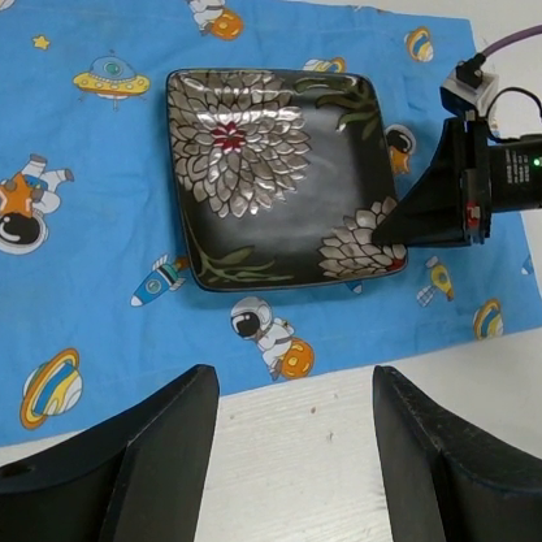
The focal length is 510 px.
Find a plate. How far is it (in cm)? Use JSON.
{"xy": [283, 178], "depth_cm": 44.6}
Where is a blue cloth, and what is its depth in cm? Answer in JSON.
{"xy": [46, 345], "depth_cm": 36.4}
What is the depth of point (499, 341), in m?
0.53
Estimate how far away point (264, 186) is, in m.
0.44
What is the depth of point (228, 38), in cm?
46.0
